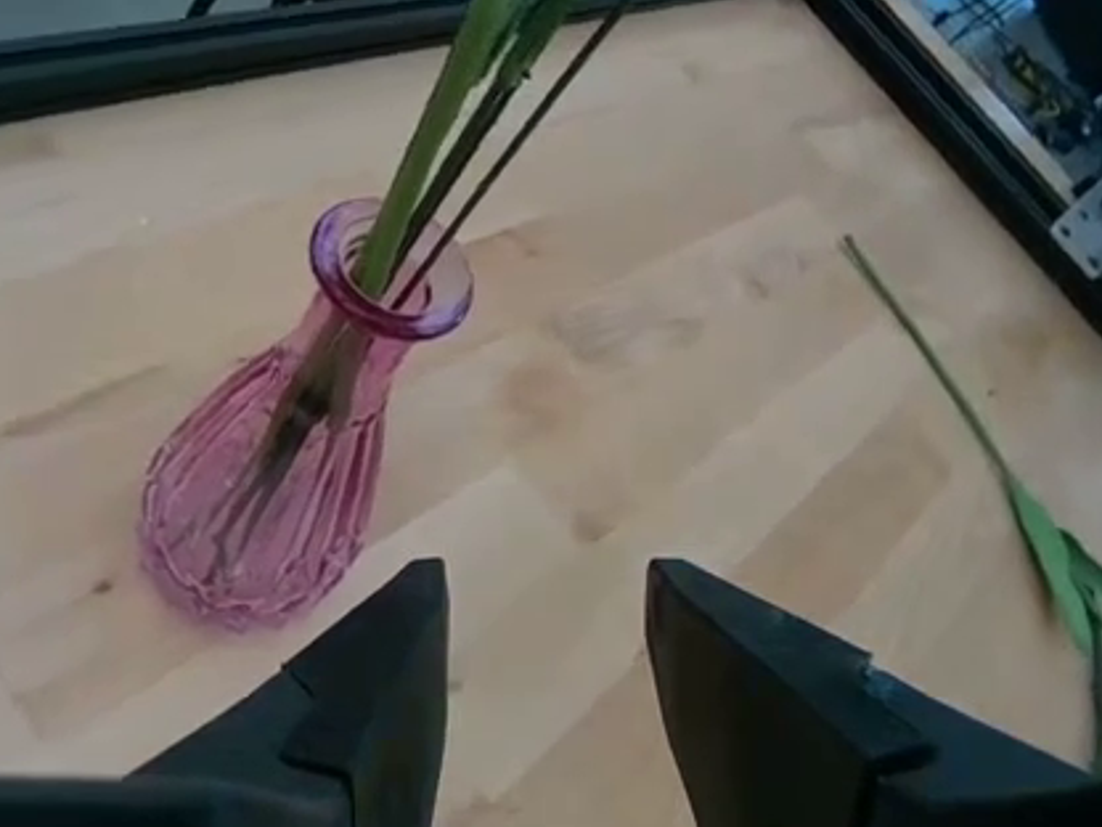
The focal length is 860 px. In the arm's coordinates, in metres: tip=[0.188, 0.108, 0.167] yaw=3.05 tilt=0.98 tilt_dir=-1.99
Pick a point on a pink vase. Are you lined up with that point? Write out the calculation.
Pink vase: pixel (263, 467)
Going straight down, the gripper lands at: (230, 824)
Error right in the picture ≈ -0.019 m, ignoring height (the point only appears right of the landing spot because of the viewpoint)
Error up in the picture ≈ 0.076 m
Picture right, in the arm's axes = (cos(yaw), sin(yaw)) = (cos(3.05), sin(3.05)) = (-0.996, 0.091)
Picture up, in the arm's axes = (-sin(yaw), cos(yaw)) = (-0.091, -0.996)
Move = error right × picture right + error up × picture up = -0.019 × (-0.996, 0.091) + 0.076 × (-0.091, -0.996) = (0.012, -0.077) m
Target = tip + move = (0.188, 0.108) + (0.012, -0.077) = (0.200, 0.031) m
Distance to move = √(0.012² + (-0.077)²) = 0.078 m
Lined up (within 0.02 m)? 0.078 ≥ 0.02, so no
